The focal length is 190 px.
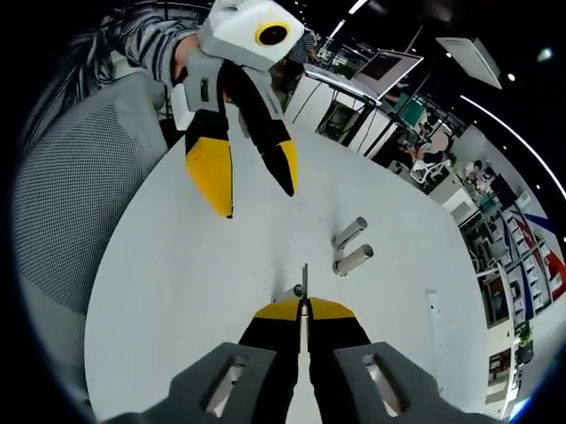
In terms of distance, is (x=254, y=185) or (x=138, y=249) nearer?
(x=138, y=249)

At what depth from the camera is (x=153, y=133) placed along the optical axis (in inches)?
9.11

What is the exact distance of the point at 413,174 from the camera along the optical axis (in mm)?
2004

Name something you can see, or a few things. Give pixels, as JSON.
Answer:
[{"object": "cotter pin", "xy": [304, 281]}, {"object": "mesh chair", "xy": [79, 202]}]

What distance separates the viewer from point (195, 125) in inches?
3.53

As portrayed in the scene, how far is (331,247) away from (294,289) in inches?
5.48

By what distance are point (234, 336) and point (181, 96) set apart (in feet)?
0.707

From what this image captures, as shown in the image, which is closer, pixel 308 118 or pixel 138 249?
pixel 138 249

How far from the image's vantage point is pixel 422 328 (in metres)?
0.254

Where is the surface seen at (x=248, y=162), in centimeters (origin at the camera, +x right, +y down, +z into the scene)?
(-8.2, -9.9, 32.5)

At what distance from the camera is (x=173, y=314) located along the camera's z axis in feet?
0.476

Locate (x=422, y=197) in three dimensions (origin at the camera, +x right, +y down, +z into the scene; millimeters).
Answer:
(518, -77, 630)

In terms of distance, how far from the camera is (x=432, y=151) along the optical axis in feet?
5.804

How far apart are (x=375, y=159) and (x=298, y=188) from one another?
2.164 metres

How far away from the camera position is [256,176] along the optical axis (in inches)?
12.24

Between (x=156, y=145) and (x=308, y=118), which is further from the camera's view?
(x=308, y=118)

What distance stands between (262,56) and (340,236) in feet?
0.836

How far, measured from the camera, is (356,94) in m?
0.463
